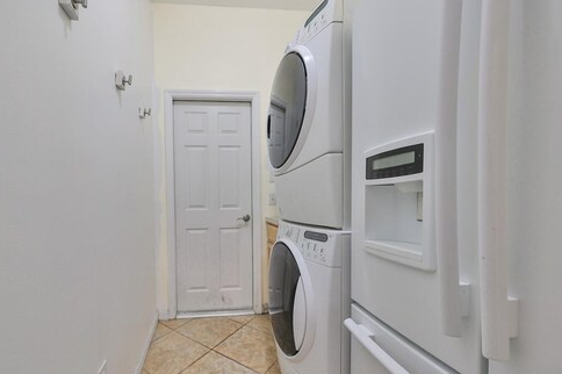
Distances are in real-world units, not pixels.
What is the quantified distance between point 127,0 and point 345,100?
1.44m

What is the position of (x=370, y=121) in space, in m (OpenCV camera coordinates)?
(0.24, -0.18, 0.76)

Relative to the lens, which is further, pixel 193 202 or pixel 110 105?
pixel 193 202

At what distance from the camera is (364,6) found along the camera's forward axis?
81cm

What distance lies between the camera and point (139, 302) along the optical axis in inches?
61.0

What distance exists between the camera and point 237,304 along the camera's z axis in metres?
2.37

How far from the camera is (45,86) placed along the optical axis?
679 millimetres

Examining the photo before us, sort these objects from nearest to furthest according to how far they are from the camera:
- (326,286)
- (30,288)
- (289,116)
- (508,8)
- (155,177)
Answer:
(508,8) → (30,288) → (326,286) → (289,116) → (155,177)

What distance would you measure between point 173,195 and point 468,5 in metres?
2.24

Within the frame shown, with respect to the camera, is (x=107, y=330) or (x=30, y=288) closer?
(x=30, y=288)

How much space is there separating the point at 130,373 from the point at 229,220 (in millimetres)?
1355

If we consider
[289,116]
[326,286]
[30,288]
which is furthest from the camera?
[289,116]

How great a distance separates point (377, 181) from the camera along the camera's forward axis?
27.4 inches

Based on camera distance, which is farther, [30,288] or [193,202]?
[193,202]

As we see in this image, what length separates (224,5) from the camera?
93.3 inches

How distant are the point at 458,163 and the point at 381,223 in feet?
0.95

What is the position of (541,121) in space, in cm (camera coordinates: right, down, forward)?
(34, -8, 38)

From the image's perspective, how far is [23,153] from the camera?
22.8 inches

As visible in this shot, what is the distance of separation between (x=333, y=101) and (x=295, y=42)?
458 mm

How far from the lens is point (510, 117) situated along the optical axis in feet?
1.35

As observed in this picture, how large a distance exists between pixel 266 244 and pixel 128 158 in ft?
4.53

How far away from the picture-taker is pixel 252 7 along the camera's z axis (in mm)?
2417

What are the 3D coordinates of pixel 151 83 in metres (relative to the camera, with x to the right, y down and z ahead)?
(-1.08, -0.85, 2.20)
